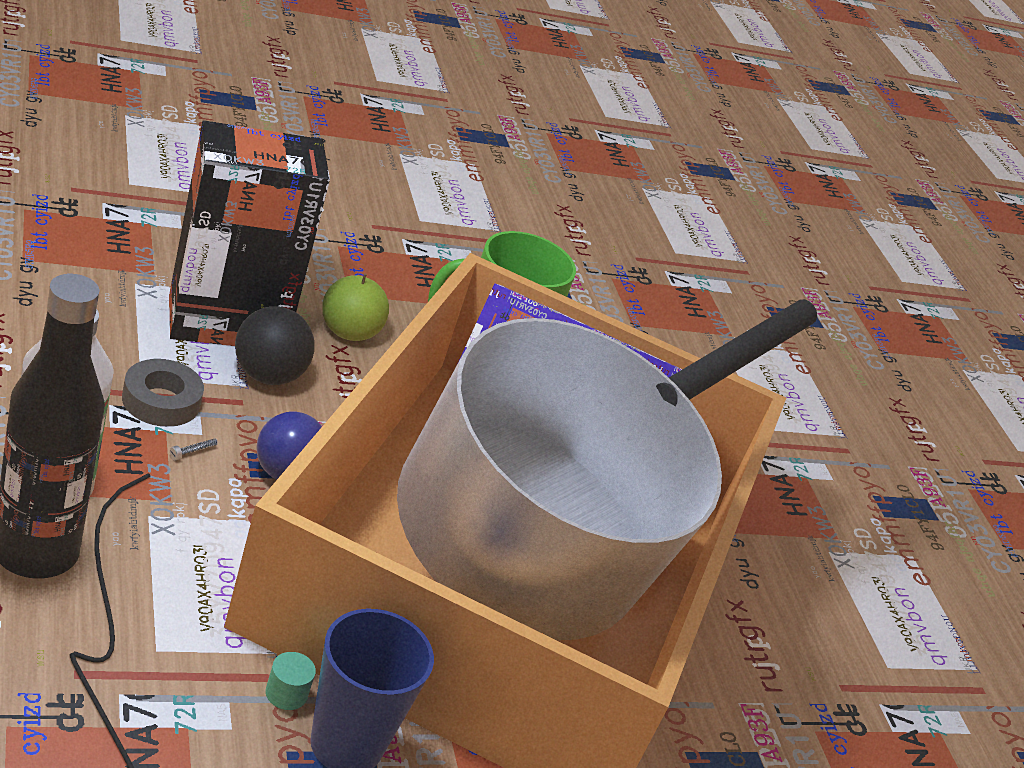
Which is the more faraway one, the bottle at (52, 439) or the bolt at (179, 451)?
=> the bolt
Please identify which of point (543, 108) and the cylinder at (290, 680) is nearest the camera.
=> the cylinder at (290, 680)
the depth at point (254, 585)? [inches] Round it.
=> 41in
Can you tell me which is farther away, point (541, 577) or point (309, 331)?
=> point (309, 331)
